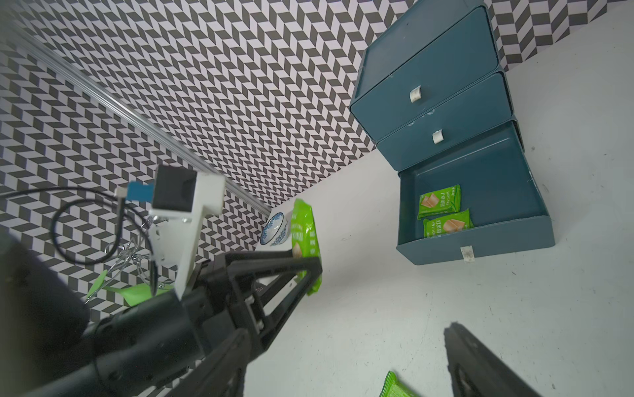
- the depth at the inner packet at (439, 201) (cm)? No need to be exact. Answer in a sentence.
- From the lens, the inner packet at (439, 201) is about 38 cm away.
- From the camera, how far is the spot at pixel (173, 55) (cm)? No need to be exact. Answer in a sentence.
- The spot at pixel (173, 55) sits 58 cm from the camera.
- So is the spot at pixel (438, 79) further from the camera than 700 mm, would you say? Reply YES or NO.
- NO
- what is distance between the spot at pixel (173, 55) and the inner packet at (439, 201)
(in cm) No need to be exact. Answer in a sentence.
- The real-world distance between the spot at pixel (173, 55) and the inner packet at (439, 201) is approximately 73 cm.
